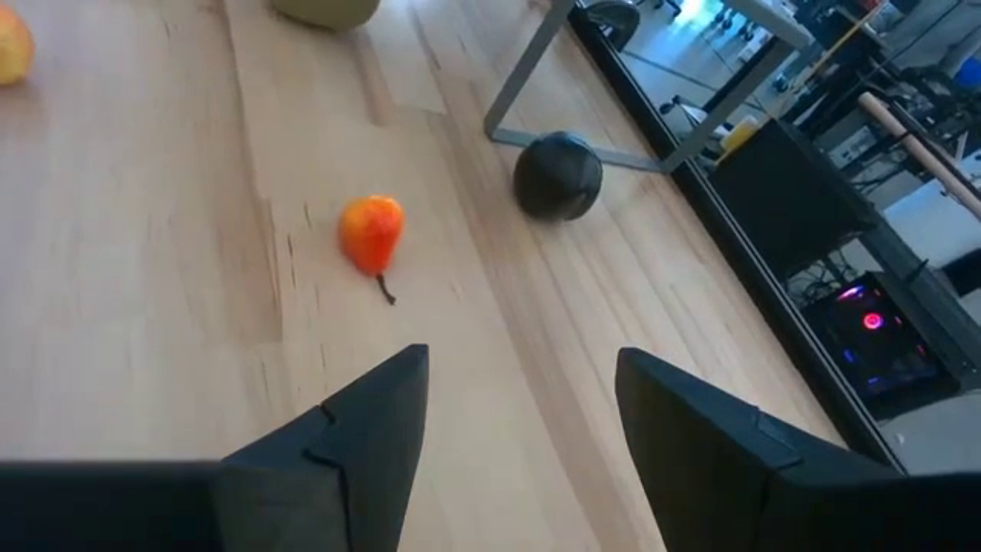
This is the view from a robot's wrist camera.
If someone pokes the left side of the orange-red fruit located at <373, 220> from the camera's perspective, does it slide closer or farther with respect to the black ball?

closer

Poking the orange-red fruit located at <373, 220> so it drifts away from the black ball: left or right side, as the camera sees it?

right

